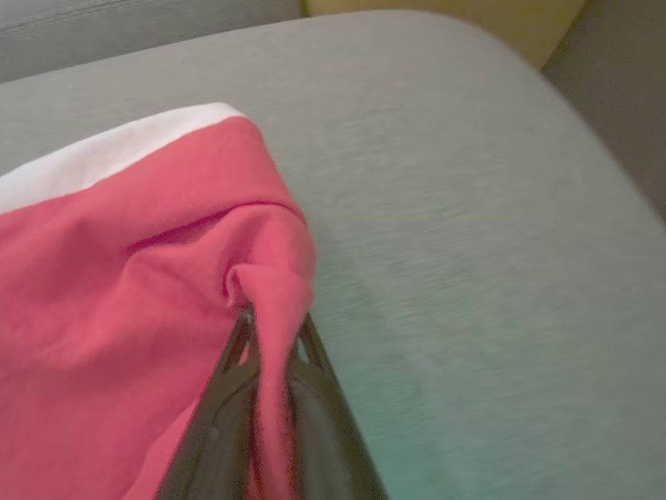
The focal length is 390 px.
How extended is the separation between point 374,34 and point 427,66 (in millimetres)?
46

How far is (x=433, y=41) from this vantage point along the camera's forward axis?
0.842 feet

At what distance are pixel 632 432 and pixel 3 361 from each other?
0.734ft

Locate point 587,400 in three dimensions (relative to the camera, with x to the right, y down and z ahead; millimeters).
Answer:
(89, 53, 147)

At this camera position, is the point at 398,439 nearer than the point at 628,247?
Yes

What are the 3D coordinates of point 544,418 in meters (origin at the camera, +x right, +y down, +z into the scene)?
(0.072, 0.059, 0.142)

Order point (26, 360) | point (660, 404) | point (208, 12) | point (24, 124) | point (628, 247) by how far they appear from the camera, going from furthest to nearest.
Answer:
point (208, 12), point (24, 124), point (628, 247), point (660, 404), point (26, 360)

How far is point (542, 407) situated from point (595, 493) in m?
0.030

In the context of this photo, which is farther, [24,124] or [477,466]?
[24,124]

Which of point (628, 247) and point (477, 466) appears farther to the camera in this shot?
point (628, 247)

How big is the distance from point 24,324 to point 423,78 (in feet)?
0.749

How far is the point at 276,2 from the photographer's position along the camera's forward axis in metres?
0.371

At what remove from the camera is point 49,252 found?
13.4 centimetres

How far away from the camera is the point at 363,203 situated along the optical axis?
181 millimetres

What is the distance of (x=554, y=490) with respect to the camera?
5.16 inches

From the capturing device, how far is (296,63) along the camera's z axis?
0.776 ft

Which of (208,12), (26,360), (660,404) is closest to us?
(26,360)

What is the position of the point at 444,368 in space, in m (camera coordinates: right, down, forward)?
(0.040, 0.043, 0.147)

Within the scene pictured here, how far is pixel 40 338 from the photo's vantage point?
0.125 metres

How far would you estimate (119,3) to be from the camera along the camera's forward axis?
319 millimetres

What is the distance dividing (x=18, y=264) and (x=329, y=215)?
0.418 feet

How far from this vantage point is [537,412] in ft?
0.468

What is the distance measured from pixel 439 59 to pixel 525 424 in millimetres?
199
